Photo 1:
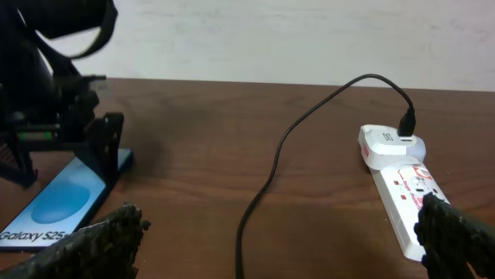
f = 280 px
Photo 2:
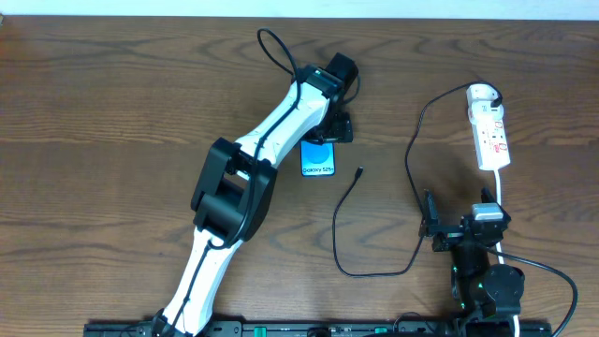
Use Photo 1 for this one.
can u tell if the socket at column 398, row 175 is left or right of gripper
right

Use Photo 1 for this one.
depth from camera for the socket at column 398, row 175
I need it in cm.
32.0

